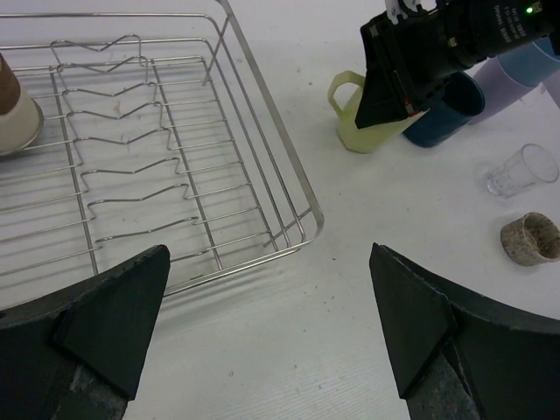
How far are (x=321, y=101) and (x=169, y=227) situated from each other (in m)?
0.28

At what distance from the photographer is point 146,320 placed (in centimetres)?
12.4

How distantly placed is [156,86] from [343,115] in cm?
24.0

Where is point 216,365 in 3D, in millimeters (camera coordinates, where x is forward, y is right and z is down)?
(324, -66, 146)

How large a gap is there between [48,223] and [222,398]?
238 mm

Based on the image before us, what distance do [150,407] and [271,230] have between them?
0.21 m

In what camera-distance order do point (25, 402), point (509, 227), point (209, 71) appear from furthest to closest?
point (509, 227)
point (209, 71)
point (25, 402)

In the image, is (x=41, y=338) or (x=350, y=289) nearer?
(x=41, y=338)

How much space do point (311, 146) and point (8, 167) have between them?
338 millimetres

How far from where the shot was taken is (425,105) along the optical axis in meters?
0.34

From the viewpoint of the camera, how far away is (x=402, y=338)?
0.11 m

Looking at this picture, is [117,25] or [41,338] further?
[117,25]

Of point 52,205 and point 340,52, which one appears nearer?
point 52,205

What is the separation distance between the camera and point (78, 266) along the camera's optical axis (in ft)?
1.06

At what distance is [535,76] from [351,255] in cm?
35.9

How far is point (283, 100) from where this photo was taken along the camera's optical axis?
0.48 m

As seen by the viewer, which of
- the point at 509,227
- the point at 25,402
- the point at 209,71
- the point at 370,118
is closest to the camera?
the point at 25,402

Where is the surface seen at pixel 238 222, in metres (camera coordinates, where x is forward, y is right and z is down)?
(0.386, -0.053, 0.011)

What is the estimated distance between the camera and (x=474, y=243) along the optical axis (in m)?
0.47

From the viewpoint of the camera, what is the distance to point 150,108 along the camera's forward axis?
41.2 centimetres

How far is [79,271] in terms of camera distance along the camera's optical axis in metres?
0.32

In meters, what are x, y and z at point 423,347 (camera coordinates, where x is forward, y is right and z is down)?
(0.092, 0.037, 0.037)

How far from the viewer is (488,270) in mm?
462
